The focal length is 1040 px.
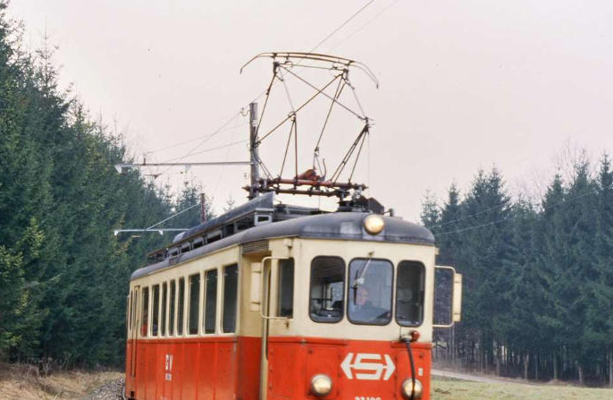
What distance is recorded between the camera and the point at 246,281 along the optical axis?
1235cm

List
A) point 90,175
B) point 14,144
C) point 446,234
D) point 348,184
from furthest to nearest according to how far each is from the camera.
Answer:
point 446,234 > point 90,175 > point 14,144 > point 348,184

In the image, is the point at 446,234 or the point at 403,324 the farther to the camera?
the point at 446,234

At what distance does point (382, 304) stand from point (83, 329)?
30968 mm

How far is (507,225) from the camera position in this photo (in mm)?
69288

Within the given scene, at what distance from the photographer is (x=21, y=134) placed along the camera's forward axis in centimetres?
3004

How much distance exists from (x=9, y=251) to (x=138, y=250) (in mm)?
27501

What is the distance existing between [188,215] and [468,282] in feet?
70.6

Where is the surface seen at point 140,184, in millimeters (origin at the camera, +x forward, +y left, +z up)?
(64490, 10249, 930)

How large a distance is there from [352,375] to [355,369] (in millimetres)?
75

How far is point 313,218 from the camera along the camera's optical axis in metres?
11.6

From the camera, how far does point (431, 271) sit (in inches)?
473

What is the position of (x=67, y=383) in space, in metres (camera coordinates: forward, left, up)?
(35.58, 8.20, -6.29)

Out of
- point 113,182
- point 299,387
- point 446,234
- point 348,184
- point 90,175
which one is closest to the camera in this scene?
point 299,387

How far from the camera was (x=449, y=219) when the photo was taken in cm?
7531

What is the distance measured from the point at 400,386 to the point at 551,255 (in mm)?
51044

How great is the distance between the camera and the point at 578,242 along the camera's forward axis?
5968 centimetres

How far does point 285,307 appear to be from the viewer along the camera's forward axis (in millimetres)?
11766

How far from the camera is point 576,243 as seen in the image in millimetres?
60057

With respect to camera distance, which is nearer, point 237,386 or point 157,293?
point 237,386

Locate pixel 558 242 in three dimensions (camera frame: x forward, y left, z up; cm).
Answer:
(6069, -1470, -251)

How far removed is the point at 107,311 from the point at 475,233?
33959 mm

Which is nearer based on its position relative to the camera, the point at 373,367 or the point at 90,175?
the point at 373,367
